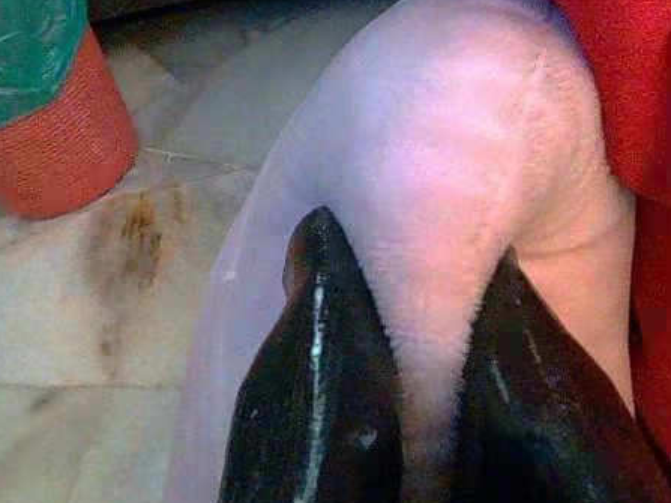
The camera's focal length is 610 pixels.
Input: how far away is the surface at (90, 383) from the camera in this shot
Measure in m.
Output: 0.593 m
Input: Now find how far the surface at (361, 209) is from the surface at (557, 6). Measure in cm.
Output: 4.0 cm
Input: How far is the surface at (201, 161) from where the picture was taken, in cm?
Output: 77.8 cm
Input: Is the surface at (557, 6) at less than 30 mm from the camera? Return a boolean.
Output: false
